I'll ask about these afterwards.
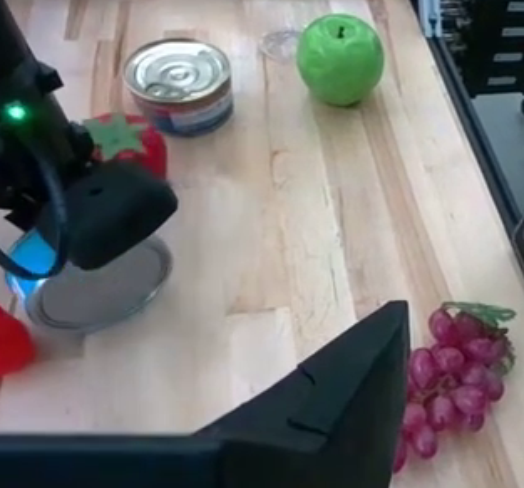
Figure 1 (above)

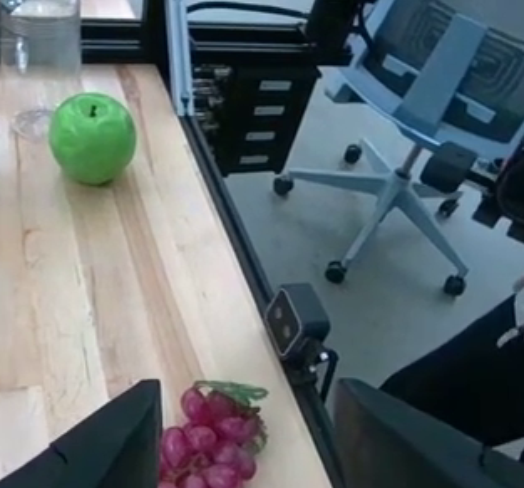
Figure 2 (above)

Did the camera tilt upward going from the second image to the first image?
No.
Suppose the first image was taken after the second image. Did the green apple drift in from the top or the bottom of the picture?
The bottom.
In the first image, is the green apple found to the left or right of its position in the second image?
Right.
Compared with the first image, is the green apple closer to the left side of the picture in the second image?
Yes.
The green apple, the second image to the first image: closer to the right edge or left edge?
Right edge.
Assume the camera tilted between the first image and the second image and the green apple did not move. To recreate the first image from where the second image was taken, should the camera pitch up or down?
Down.
